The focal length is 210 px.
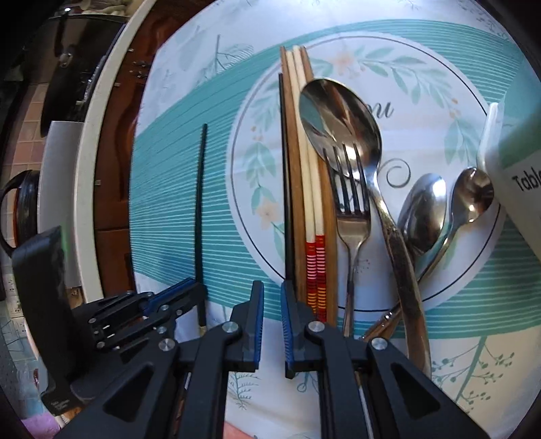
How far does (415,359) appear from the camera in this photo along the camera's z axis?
3.01 inches

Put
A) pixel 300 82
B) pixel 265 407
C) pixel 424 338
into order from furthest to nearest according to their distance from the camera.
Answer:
1. pixel 265 407
2. pixel 300 82
3. pixel 424 338

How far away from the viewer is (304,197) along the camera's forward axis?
0.425 ft

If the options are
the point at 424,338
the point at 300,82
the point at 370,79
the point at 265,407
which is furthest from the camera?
the point at 265,407

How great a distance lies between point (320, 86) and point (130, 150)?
17.95 inches

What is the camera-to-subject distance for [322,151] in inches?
4.64

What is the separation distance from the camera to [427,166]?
93 millimetres

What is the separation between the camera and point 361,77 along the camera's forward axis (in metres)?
0.107

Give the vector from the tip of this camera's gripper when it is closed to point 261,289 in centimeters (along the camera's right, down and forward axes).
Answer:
(-0.7, -0.4, -1.5)

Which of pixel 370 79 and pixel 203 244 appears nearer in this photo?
pixel 370 79

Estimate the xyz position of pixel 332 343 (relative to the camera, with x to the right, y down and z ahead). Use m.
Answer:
(0.023, 0.041, 0.067)

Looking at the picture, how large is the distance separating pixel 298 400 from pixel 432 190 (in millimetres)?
201

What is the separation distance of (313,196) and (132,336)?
0.144 m

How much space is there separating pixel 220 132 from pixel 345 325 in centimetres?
19.5

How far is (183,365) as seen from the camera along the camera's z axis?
6.3 centimetres

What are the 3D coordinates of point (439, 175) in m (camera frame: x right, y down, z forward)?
(0.095, -0.033, 0.086)

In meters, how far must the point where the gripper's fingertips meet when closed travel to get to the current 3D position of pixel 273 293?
0.030

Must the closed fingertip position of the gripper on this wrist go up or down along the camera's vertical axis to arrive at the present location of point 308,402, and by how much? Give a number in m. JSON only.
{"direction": "down", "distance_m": 0.120}

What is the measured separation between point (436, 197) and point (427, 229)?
0.72 inches

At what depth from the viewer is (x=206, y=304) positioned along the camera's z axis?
20.3cm

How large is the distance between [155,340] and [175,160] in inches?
8.66

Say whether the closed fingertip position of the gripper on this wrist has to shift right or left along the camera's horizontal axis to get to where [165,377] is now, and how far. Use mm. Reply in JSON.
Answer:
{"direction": "left", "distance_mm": 37}

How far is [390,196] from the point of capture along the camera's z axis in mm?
108

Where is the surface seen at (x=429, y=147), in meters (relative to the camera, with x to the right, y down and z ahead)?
(0.095, -0.052, 0.091)

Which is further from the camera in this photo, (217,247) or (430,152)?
(217,247)

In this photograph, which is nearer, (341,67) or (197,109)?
(341,67)

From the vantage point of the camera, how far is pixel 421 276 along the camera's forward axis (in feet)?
0.303
